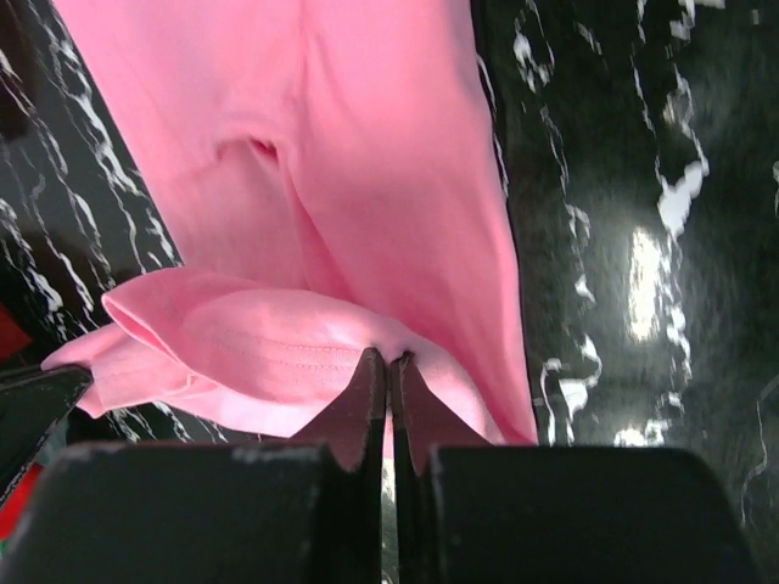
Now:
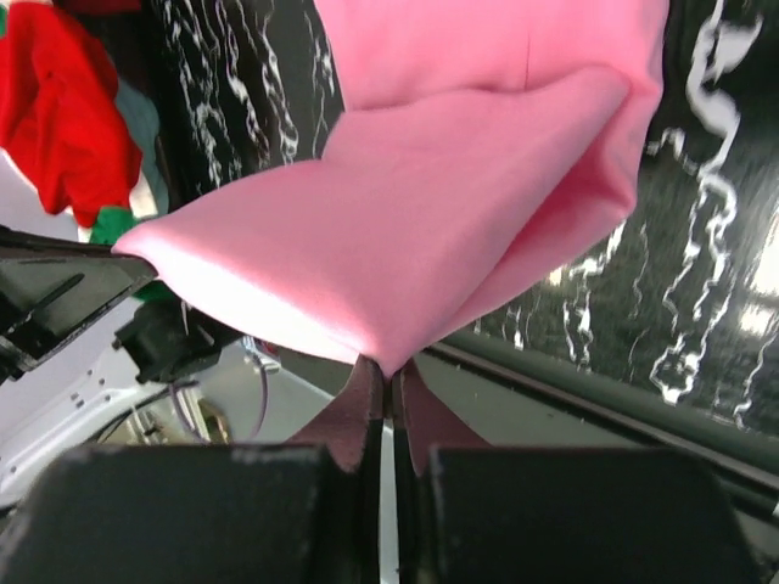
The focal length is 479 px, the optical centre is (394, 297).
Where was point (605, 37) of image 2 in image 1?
hidden
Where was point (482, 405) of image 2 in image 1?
out of view
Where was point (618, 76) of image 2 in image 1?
hidden
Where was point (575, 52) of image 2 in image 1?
hidden
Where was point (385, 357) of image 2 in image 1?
moved
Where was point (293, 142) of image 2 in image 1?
hidden
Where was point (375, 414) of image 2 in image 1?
on the gripper
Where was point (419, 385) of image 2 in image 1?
on the gripper
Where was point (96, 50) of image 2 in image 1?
out of view
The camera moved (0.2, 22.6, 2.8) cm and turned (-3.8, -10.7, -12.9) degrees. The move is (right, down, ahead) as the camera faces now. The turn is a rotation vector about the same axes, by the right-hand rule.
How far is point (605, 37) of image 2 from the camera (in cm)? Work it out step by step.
In image 1: hidden, so can't triangulate
Estimated depth ~ 22.7 cm
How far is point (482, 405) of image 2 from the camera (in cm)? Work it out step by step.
In image 1: out of view, so can't triangulate
Estimated depth ~ 41.1 cm
